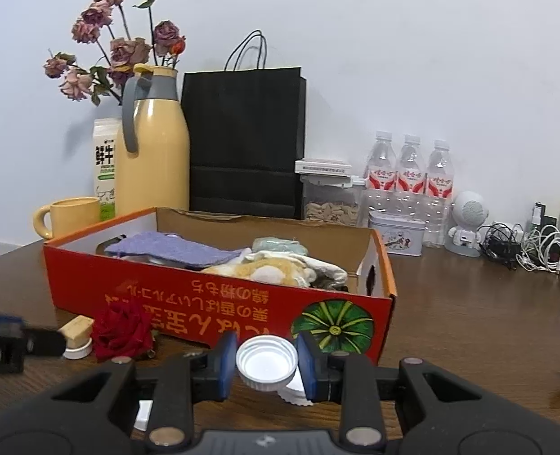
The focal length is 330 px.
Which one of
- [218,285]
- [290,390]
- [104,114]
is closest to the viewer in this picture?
[290,390]

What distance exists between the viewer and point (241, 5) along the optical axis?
0.665 m

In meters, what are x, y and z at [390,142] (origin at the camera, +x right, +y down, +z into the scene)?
(0.228, -0.178, 0.650)

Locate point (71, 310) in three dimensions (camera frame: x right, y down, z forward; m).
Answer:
(-0.212, 0.081, 0.284)

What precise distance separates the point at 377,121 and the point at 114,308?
0.626m

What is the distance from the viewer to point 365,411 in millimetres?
63

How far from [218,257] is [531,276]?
0.585 m

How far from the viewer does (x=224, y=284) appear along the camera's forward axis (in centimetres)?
23.4

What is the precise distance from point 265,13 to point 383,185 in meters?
0.478

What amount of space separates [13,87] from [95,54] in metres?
0.428

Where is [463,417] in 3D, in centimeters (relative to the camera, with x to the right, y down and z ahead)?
(3.9, 3.8, 5.4)

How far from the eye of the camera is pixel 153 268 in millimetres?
244

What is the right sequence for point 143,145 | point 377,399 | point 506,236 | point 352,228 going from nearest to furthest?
point 377,399 → point 352,228 → point 143,145 → point 506,236

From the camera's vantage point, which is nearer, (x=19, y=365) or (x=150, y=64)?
(x=19, y=365)

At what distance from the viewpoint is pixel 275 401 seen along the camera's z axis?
0.203m

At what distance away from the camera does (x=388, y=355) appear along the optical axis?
0.871ft

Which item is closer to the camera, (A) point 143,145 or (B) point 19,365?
(B) point 19,365

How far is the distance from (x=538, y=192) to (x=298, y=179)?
1.914ft

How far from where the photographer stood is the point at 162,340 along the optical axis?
0.262 m

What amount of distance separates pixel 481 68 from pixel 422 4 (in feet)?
0.640

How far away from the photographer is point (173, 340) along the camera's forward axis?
0.263 m

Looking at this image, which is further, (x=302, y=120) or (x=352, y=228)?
(x=302, y=120)

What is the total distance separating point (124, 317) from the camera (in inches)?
9.12
